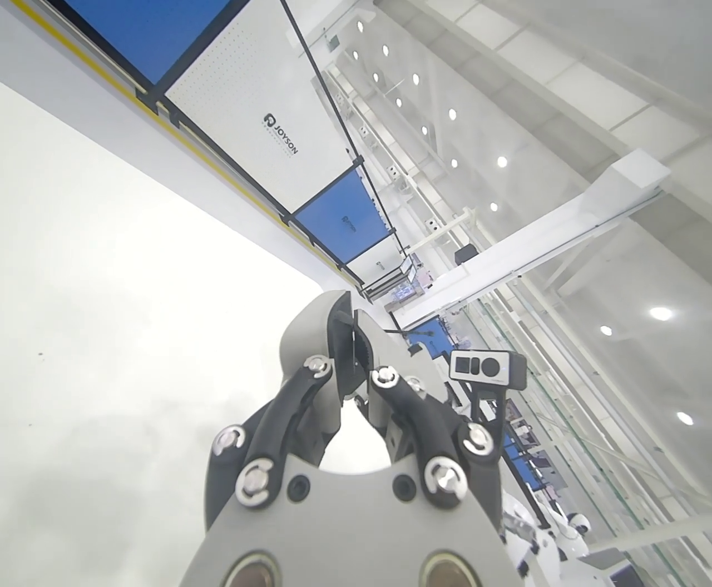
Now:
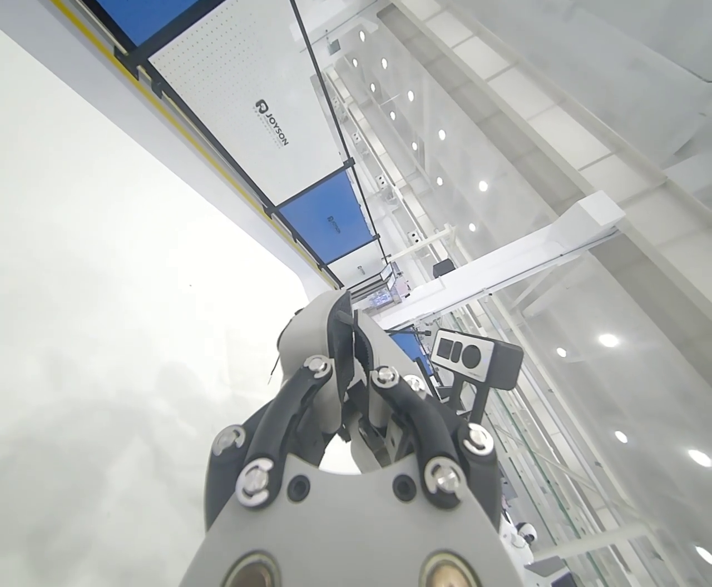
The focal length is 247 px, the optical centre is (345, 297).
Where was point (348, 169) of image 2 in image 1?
[358, 167]
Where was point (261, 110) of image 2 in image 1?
[269, 123]
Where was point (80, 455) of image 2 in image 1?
[165, 457]
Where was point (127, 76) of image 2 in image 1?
[148, 114]
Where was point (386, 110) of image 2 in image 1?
[392, 98]
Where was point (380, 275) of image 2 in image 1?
[400, 269]
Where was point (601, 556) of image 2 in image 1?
[670, 548]
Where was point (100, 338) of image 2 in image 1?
[167, 364]
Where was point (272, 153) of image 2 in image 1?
[283, 163]
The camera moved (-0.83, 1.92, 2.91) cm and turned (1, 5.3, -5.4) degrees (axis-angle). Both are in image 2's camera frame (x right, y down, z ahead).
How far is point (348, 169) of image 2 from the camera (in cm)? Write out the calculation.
In image 1: (358, 167)
Lens distortion: small
Without the rotation = (358, 167) rotated by (-1, -5.3, 5.4) degrees = (347, 174)
Parallax in y = 174 - 169 = 5 px, too small to triangulate
Depth by eye ~ 196.7 cm
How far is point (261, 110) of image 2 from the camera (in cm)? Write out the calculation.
In image 1: (269, 123)
Lens distortion: small
Without the rotation = (269, 123) rotated by (-1, -5.3, 5.4) degrees = (261, 117)
Parallax in y = 117 - 110 = 7 px, too small to triangulate
Depth by eye ~ 147.7 cm
